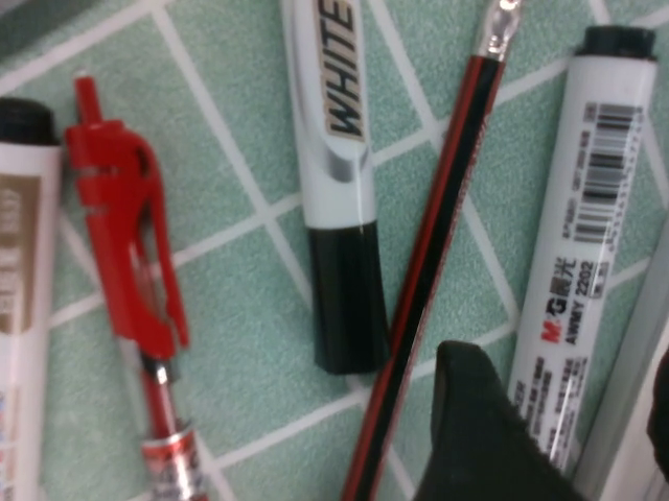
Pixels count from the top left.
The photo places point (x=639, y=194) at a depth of 127 mm.
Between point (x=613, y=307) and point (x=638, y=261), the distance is 11 mm.
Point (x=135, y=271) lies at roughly 121 mm from the camera.
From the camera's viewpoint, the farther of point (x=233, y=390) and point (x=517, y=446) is point (x=233, y=390).
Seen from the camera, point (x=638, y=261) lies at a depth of 131 mm.
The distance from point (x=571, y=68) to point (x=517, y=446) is 75 mm.
